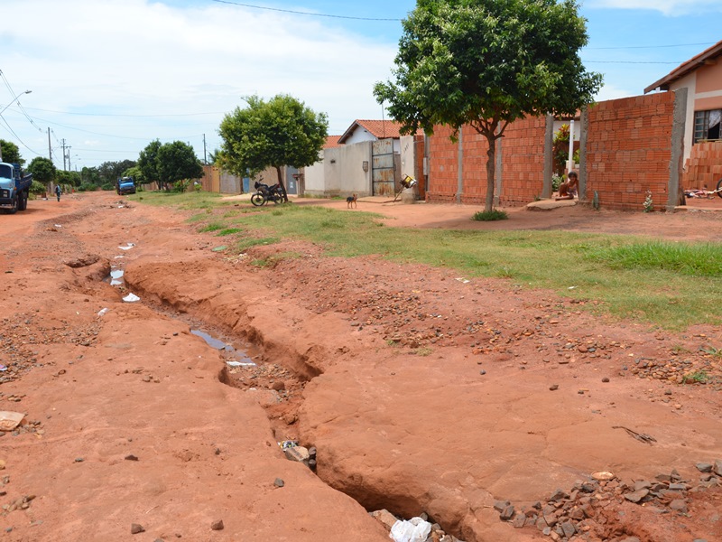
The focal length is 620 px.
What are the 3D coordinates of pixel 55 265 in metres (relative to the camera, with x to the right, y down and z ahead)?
(-5.42, -0.10, 11.04)

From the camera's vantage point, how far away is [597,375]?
15.8 ft

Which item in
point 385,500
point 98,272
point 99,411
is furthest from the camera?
point 98,272

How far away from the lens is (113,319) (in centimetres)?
763

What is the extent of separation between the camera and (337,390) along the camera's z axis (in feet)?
17.8

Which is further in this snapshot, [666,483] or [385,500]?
[385,500]

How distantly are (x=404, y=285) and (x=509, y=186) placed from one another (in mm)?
11568

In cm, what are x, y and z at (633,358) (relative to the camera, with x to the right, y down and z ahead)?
(216, 69, 493)

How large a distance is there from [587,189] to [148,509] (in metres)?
14.3

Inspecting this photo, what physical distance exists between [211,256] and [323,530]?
9.95m

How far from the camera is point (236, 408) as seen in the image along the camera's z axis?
5188 millimetres

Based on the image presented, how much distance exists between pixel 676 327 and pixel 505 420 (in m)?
2.01

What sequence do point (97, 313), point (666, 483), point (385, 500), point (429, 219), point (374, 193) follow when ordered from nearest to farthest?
point (666, 483)
point (385, 500)
point (97, 313)
point (429, 219)
point (374, 193)

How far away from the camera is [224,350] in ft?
25.3

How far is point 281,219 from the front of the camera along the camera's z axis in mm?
17328

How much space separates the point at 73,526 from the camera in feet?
10.7

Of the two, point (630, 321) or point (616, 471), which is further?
point (630, 321)

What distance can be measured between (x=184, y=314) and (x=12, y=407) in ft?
14.9

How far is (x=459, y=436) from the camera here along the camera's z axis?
14.0ft

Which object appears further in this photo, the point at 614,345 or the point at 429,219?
the point at 429,219

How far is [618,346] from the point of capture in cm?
516

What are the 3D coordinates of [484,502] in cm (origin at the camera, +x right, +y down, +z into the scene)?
(70, 132, 356)

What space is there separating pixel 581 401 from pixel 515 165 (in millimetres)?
14513
